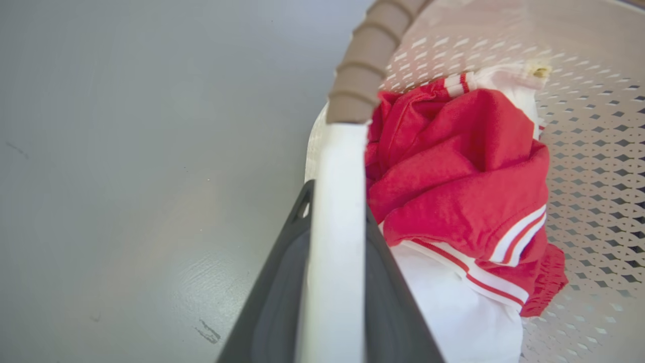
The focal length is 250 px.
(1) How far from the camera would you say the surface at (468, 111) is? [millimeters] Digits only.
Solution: 144
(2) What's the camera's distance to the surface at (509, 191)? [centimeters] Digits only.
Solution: 12.5
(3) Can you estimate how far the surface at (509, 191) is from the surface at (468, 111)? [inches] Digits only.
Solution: 2.0
